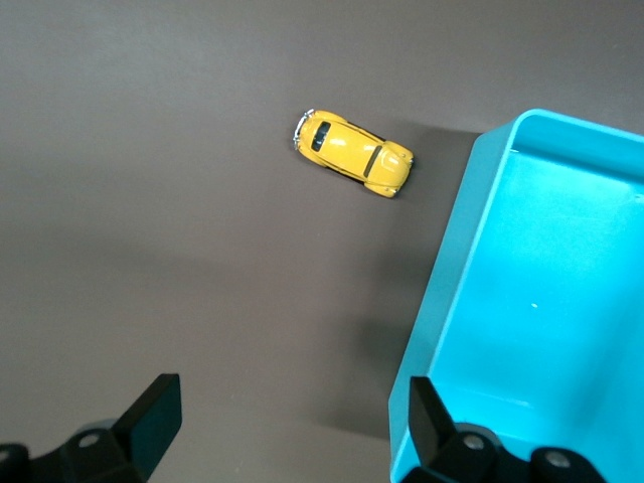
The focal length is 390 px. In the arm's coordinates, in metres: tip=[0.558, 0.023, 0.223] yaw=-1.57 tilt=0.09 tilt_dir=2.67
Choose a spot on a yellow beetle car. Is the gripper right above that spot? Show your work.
Yellow beetle car: pixel (334, 143)
Going straight down, the gripper lands at: (320, 258)
Gap right in the picture ~ 0.015 m
Gap up in the picture ~ 0.110 m
Picture right, in the arm's axes = (cos(yaw), sin(yaw)) = (cos(-1.57), sin(-1.57)) = (0.001, -1.000)
Picture up, in the arm's axes = (-sin(yaw), cos(yaw)) = (1.000, 0.001)
Move = gap right * picture right + gap up * picture up = 0.015 * (0.001, -1.000) + 0.110 * (1.000, 0.001) = (0.110, -0.015) m
New position = tip + move = (0.558, 0.023) + (0.110, -0.015) = (0.668, 0.008) m
Distance to move = sqrt(0.110**2 + (-0.015)**2) = 0.111 m
Lined up (within 0.02 m)? 0.111 >= 0.02, so no
